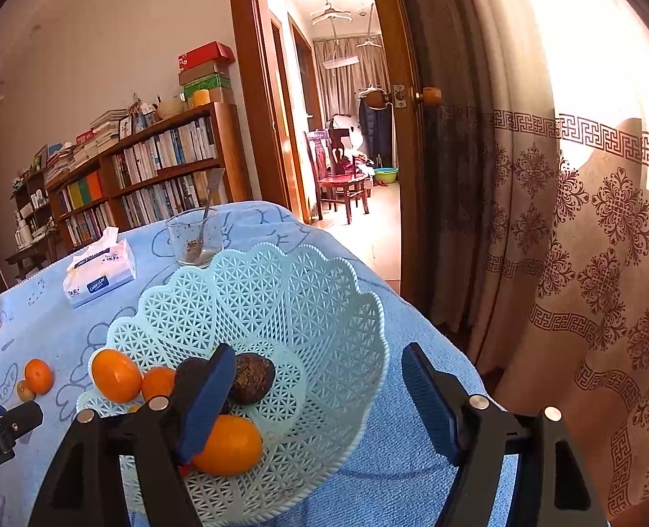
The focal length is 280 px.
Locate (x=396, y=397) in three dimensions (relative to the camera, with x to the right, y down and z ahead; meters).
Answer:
(0.042, 0.077, 0.144)

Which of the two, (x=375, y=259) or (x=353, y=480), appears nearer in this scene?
(x=353, y=480)

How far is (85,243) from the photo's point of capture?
1.455 m

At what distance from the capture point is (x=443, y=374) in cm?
8.7

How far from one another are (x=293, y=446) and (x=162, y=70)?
1609mm

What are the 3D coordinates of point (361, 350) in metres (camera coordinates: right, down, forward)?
(0.021, 0.049, 0.149)

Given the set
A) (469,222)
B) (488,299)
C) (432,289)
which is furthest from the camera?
(432,289)

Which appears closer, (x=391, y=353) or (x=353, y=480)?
(x=353, y=480)

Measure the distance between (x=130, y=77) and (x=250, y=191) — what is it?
1.035 metres

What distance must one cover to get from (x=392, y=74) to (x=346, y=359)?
599 millimetres

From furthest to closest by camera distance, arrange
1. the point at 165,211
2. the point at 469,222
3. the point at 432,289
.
1. the point at 165,211
2. the point at 432,289
3. the point at 469,222

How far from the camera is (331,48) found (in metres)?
3.776

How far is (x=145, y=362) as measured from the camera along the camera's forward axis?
184 mm

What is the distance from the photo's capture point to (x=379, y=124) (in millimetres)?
4092

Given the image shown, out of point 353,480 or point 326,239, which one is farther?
point 326,239

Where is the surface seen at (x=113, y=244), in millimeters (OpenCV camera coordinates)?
(-336, -34, 348)

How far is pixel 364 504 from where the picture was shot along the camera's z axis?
0.322ft

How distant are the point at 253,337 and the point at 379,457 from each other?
13.9 centimetres

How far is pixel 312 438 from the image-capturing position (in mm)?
129

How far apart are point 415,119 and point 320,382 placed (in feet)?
1.933

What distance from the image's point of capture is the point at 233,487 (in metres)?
0.104

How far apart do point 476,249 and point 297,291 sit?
879 mm

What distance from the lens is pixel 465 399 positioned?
73 millimetres
